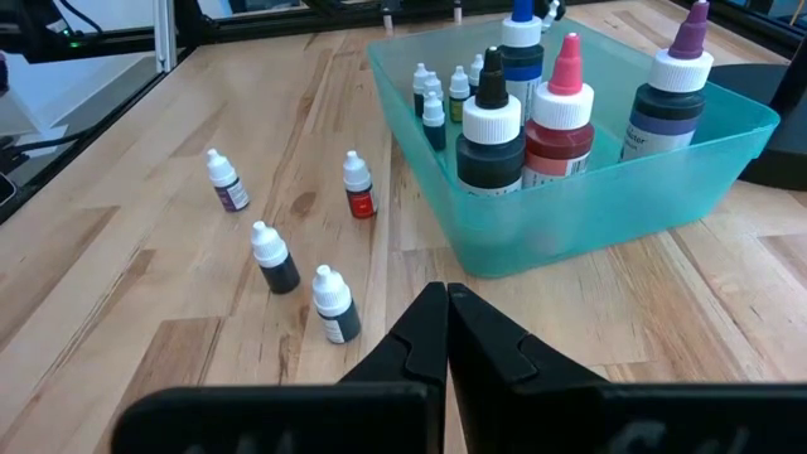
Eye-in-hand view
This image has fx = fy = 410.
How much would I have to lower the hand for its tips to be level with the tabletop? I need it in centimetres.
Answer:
The tips are 9.9 centimetres up.
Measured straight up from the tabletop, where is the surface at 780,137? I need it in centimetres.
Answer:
Its height is 2.5 centimetres.
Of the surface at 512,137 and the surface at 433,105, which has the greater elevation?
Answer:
The surface at 512,137 is higher.
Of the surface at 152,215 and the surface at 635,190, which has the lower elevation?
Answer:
It's the surface at 152,215.
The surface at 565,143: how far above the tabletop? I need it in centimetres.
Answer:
Its height is 7.8 centimetres.
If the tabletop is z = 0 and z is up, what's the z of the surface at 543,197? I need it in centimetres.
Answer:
Its height is 6.1 centimetres.
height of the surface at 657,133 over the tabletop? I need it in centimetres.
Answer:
Its height is 6.0 centimetres.
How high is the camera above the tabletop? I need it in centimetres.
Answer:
It's 18.6 centimetres up.
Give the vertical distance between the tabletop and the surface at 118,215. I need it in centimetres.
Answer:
Its height is 0.0 centimetres.
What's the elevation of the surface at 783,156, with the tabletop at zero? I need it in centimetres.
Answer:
It's 2.3 centimetres up.
